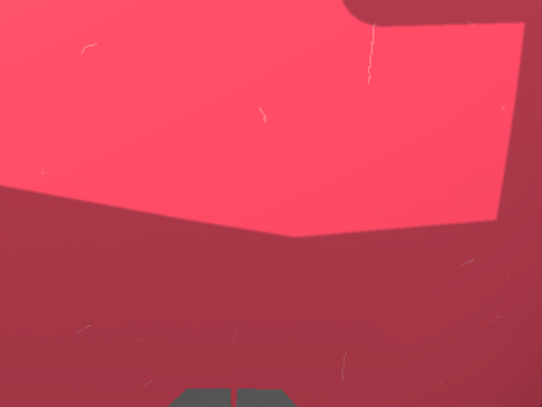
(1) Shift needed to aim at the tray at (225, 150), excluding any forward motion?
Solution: Adjust 0.2 cm left and 2.5 cm up.
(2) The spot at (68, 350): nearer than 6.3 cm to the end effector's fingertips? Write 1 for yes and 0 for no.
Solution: 1
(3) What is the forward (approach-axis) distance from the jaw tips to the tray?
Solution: I'd say 3.0 cm.
